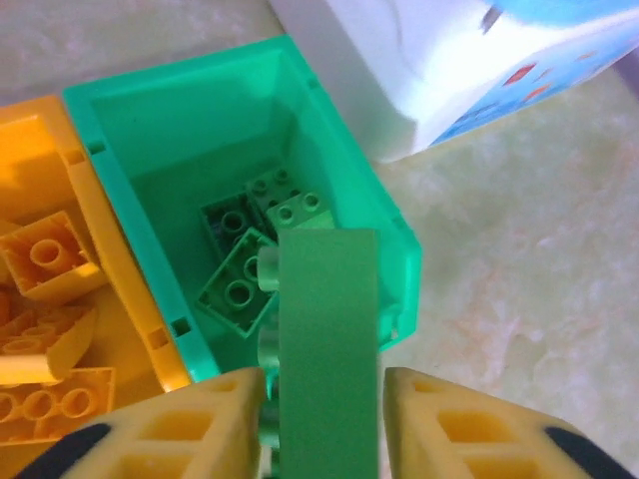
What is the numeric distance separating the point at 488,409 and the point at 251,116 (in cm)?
22.6

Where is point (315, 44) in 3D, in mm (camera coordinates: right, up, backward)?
(-3, 139, -279)

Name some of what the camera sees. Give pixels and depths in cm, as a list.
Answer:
- green bin (181, 75): 19.5 cm
- green lego (328, 330): 7.1 cm

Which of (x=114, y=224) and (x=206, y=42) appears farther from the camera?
(x=206, y=42)

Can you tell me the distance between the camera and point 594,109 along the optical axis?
14.80 inches

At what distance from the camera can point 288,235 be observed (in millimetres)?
73

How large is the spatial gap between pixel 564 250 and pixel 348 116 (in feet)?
0.671

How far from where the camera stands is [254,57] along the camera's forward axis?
207mm

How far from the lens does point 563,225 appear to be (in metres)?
0.322

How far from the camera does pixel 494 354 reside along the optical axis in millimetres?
272

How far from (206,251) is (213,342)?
56 millimetres

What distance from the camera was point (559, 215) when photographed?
1.065ft

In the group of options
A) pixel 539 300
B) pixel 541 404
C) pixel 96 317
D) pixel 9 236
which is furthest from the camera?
pixel 539 300

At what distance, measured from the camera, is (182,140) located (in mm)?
237

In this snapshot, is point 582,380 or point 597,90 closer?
point 582,380

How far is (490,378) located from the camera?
265 millimetres

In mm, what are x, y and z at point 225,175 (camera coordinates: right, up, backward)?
(-63, 43, -264)

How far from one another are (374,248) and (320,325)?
0.017m
